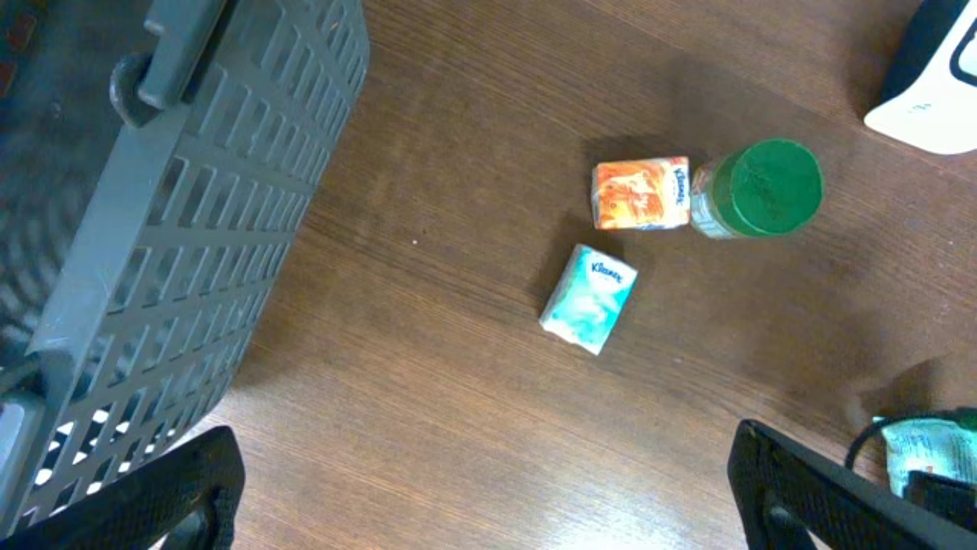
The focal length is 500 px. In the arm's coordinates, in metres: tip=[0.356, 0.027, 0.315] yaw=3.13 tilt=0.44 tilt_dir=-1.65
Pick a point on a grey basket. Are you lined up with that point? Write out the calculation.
Grey basket: at (133, 329)
Going straight down, the gripper lands at: (477, 311)
Error right in the image ≈ -0.143 m
Error up in the image ≈ 0.009 m (measured parallel to the ground, though from here the point appears below the landing spot)
Image right, in the arm's axes = (cos(yaw), sin(yaw)) = (cos(3.13), sin(3.13)) = (-1.000, 0.012)
Image up, in the arm's axes = (-sin(yaw), cos(yaw)) = (-0.012, -1.000)
Move = error right × image right + error up × image up = -0.143 × (-1.000, 0.012) + 0.009 × (-0.012, -1.000) = (0.143, -0.011) m
Target = tip + move = (0.356, 0.027) + (0.143, -0.011) = (0.499, 0.016) m
Length of the move = √(0.143² + (-0.011)²) = 0.143 m
Lined up (within 0.02 m)? 0.143 ≥ 0.02, so no
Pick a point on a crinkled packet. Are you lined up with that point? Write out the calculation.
Crinkled packet: at (588, 298)
Going straight down, the gripper lands at: (477, 311)
Error right in the image ≈ 0.087 m
Error up in the image ≈ 0.013 m
Image right, in the arm's axes = (cos(yaw), sin(yaw)) = (cos(3.13), sin(3.13)) = (-1.000, 0.012)
Image up, in the arm's axes = (-sin(yaw), cos(yaw)) = (-0.012, -1.000)
Move = error right × image right + error up × image up = 0.087 × (-1.000, 0.012) + 0.013 × (-0.012, -1.000) = (-0.087, -0.012) m
Target = tip + move = (0.356, 0.027) + (-0.087, -0.012) = (0.269, 0.015) m
Length of the move = √((-0.087)² + (-0.012)²) = 0.088 m
Lined up (within 0.02 m)? 0.088 ≥ 0.02, so no
